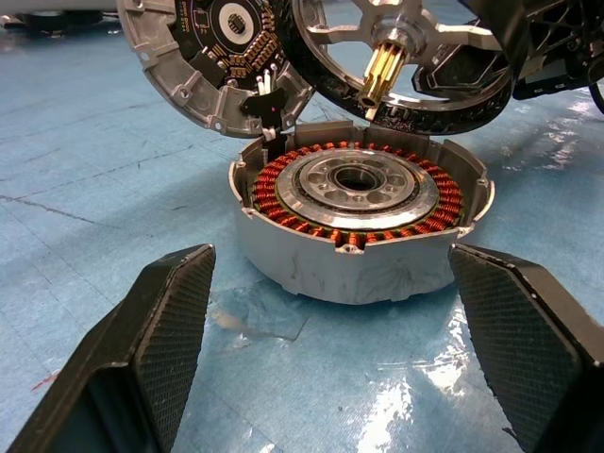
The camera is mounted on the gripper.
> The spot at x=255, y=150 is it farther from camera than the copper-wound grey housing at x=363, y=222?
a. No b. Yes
b.
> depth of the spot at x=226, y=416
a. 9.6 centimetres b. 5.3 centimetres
a.
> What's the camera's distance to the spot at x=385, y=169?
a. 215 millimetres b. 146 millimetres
b.
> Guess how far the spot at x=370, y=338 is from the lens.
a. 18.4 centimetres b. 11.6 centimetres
b.
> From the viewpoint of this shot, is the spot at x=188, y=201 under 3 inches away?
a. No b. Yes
a.
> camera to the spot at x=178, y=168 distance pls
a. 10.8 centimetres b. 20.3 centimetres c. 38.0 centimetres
b.
